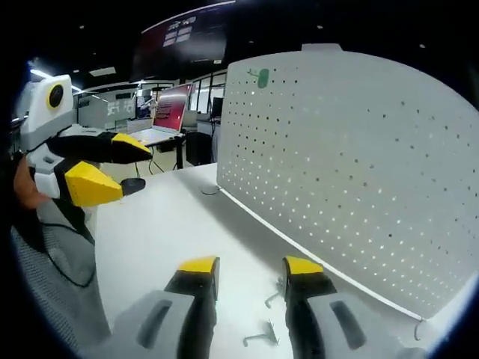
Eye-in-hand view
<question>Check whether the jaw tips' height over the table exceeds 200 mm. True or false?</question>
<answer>False</answer>
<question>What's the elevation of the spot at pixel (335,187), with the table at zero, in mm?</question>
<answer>152</answer>
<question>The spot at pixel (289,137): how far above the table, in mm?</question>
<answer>203</answer>
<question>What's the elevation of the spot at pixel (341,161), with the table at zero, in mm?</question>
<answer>194</answer>
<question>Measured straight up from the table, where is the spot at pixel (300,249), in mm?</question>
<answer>0</answer>
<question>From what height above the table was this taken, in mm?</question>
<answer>238</answer>
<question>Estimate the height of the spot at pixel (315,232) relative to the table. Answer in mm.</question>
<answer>58</answer>
